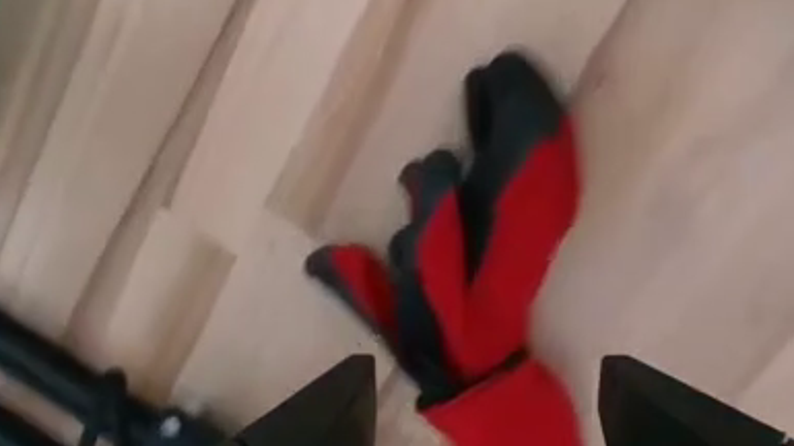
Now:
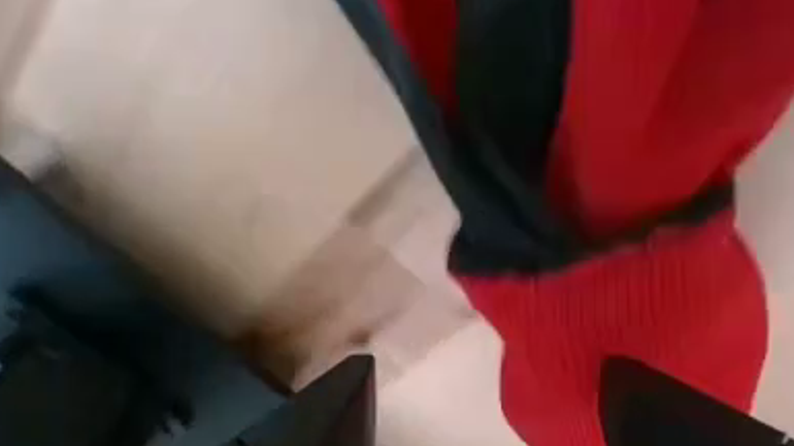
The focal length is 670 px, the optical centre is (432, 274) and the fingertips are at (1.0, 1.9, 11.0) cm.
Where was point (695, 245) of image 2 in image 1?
[517, 374]
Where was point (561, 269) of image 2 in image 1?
[460, 396]
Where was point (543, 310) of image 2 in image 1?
[456, 423]
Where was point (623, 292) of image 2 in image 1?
[487, 407]
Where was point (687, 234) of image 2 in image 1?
[511, 372]
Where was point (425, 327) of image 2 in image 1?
out of view
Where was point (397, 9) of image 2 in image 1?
[371, 305]
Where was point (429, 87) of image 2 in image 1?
[391, 334]
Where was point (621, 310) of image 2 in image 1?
[488, 416]
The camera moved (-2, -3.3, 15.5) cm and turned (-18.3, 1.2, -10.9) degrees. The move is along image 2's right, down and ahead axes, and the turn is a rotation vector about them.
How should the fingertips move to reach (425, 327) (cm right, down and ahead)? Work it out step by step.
Match in image 1: out of view, so can't triangulate
Estimated depth: about 19.5 cm
Right of the camera = (x - centre x) * depth / focal length = (425 - 432) * 19.5 / 670 = -0.2 cm
Down from the camera = (y - centre y) * depth / focal length = (327 - 274) * 19.5 / 670 = 1.5 cm
From the fingertips = (right, down, depth) - fingertips = (-0.2, 1.5, 19.5) - (1.0, 1.9, 11.0) = (-1.2, -0.4, 8.5) cm
If I closed now, would that point be between the fingertips? no
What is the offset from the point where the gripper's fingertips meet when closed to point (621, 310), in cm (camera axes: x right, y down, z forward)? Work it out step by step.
Match in image 1: (488, 416)
Lens distortion: small
With the camera's turn undone = (488, 416) rotated by (18.3, -1.2, 10.9) degrees = (466, 207)
Parallax in x = 466 - 621 = -155 px
Pixels from centre = 466 - 432 = 34 px
Depth = (focal length * move right - pixels from centre * move ahead) / parallax = (670 * (-2) - 34 * 15.5) / (-155) = (-1340 - 527) / (-155) = -1867 / (-155) = 12.0 cm
Right of the camera = (x - centre x) * depth / focal length = (621 - 432) * 12.0 / 670 = 3.4 cm
Down from the camera = (y - centre y) * depth / focal length = (310 - 274) * 12.0 / 670 = 0.6 cm
From the fingertips = (right, down, depth) - fingertips = (3.4, 0.6, 12.0) - (1.0, 1.9, 11.0) = (2.4, -1.3, 1.0) cm
If I closed now, would that point be between the fingertips? no
